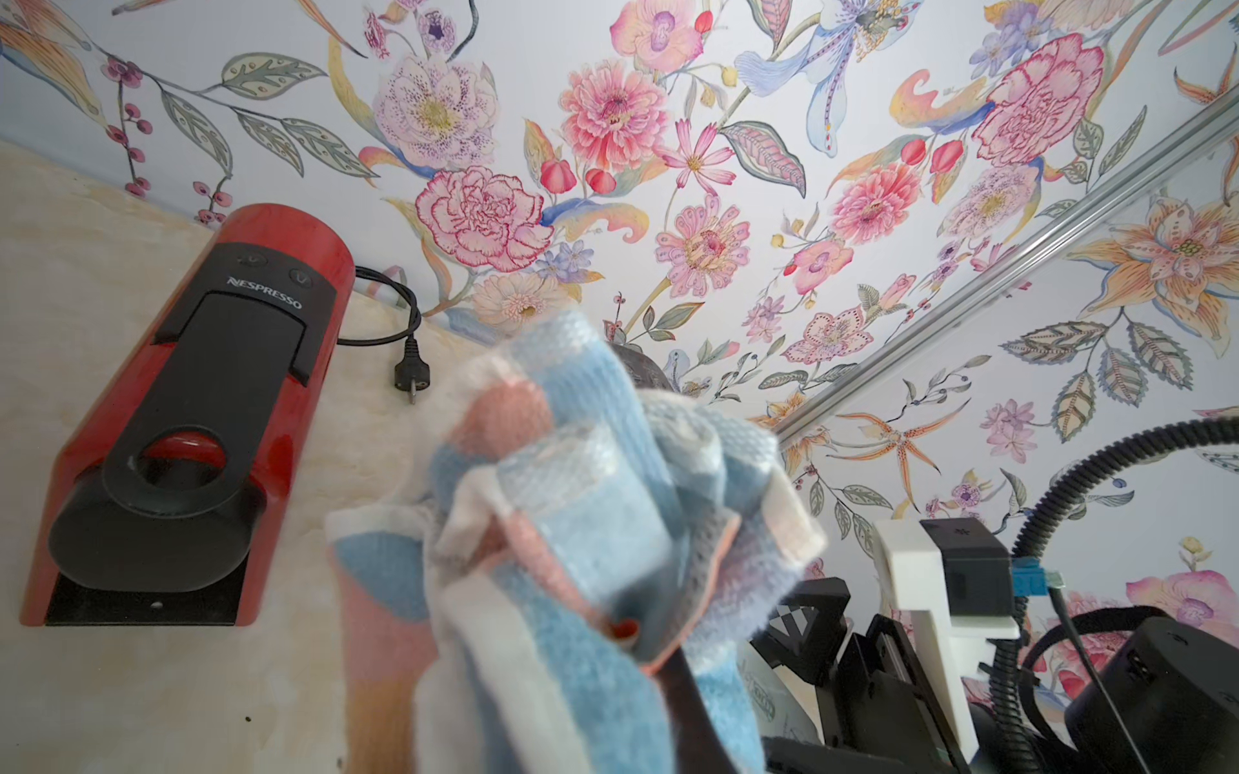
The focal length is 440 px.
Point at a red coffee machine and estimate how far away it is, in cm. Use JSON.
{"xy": [174, 471], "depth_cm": 17.2}
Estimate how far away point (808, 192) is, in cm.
59.8
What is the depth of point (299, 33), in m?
0.39
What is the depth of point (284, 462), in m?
0.21
